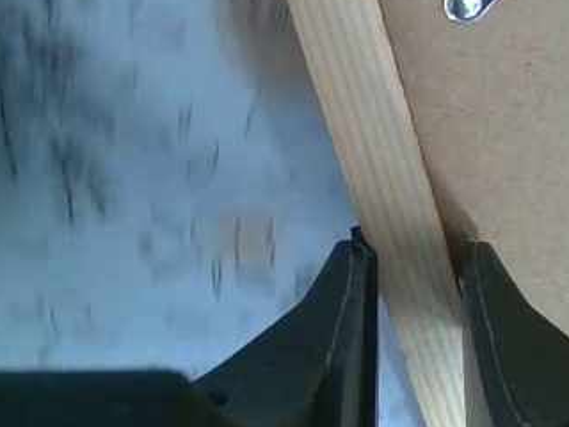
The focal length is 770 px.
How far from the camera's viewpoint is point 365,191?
0.442ft

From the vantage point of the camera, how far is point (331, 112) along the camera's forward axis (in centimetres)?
13.0

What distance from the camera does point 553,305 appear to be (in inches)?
6.02

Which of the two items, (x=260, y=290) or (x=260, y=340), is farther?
(x=260, y=290)

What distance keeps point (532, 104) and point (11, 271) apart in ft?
0.362

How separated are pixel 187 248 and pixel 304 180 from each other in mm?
28

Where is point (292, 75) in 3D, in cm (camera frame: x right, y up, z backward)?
(0.2, 2.6, -14.6)

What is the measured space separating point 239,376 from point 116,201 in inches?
3.31

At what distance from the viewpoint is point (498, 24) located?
13.3cm

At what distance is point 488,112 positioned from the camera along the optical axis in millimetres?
139

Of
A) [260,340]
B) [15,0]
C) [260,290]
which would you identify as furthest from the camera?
[260,290]

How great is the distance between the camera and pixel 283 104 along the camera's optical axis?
149 mm

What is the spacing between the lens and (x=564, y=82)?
0.135 meters

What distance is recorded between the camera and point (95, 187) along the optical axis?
0.160 m

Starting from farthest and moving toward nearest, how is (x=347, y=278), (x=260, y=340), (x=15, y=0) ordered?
(x=15, y=0) > (x=347, y=278) > (x=260, y=340)

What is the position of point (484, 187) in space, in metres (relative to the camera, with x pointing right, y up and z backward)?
(0.039, 0.005, -0.145)

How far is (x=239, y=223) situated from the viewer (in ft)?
0.526

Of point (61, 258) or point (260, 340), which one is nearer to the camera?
point (260, 340)

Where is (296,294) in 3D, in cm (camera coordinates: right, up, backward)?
(0.3, -1.7, -16.6)

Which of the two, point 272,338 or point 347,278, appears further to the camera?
point 347,278

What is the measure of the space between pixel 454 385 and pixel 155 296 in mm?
65

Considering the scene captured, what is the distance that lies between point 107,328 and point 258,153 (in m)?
0.052
